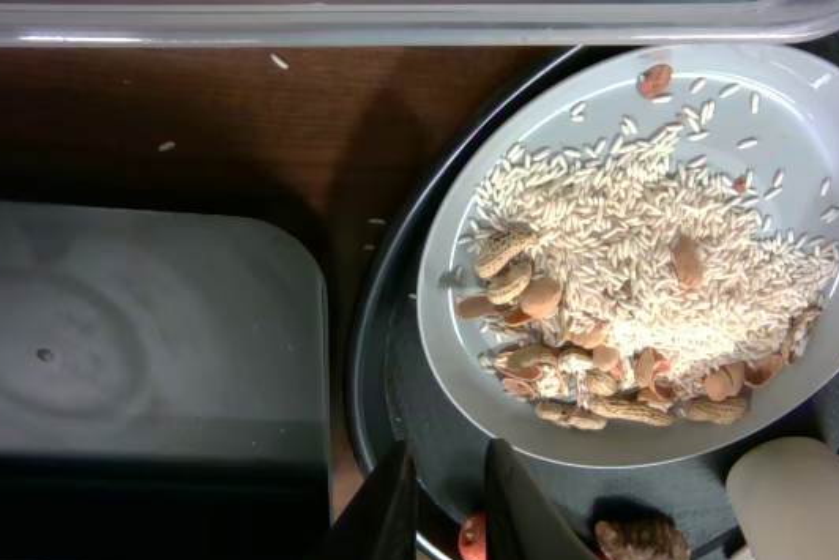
- Am I to the right of the plate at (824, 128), meaning I should slide left? Reply YES or NO.
- NO
- Am I to the right of the shallow black tray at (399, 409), meaning I should slide left? Reply YES or NO.
- YES
- For the hand to aim right at the plate, up or down according to its camera?
- up
- how far do I still have to push forward to be even with the plate
- around 11.4 cm
